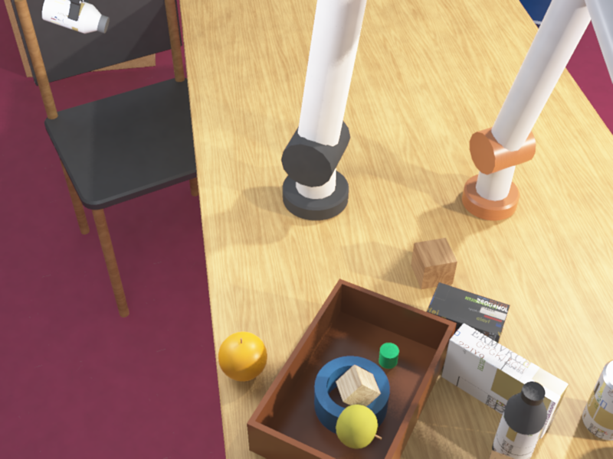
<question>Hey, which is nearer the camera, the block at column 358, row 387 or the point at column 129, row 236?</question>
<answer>The block at column 358, row 387 sits closer.</answer>
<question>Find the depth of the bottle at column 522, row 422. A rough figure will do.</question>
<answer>The camera is 3 ft from the bottle at column 522, row 422.</answer>
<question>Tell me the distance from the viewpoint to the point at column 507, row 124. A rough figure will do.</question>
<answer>4 ft, roughly.</answer>
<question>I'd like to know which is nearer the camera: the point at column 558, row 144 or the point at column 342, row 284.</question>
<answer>Going with the point at column 342, row 284.</answer>
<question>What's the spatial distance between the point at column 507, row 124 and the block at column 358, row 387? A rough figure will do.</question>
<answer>2 ft or so.</answer>
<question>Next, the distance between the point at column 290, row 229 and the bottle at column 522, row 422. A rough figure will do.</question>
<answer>About 2 ft.</answer>
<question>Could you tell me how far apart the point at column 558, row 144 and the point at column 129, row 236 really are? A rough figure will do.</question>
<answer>Just about 5 ft.</answer>
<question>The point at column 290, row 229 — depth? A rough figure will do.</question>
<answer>It's roughly 5 ft from the lens.</answer>
